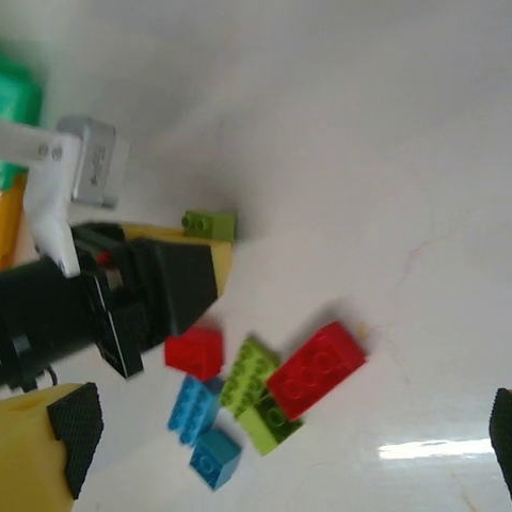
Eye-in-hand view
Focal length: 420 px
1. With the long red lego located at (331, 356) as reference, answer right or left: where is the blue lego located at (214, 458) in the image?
left
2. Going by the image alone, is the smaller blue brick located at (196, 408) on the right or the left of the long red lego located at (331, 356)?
left
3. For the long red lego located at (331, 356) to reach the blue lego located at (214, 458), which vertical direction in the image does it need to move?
down
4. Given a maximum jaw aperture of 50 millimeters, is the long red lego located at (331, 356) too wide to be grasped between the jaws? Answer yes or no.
no
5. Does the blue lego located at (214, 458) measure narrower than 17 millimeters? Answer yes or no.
no
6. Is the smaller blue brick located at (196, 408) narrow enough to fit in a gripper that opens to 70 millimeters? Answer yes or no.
yes
